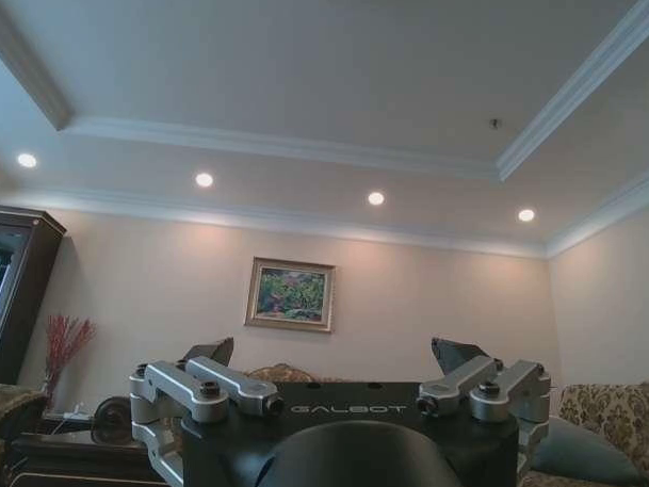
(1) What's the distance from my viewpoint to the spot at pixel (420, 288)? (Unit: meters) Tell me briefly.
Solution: Depth: 4.09m.
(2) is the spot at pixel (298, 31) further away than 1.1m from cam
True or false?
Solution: True
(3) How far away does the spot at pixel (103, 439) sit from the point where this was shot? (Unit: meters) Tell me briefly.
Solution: Roughly 1.60m.
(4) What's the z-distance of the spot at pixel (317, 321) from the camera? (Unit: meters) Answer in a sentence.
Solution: I'd say 3.84m.
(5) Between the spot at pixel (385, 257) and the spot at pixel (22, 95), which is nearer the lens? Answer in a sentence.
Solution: The spot at pixel (22, 95) is in front.
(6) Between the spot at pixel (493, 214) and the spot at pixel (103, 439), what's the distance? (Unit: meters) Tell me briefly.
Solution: Roughly 3.57m in a straight line.
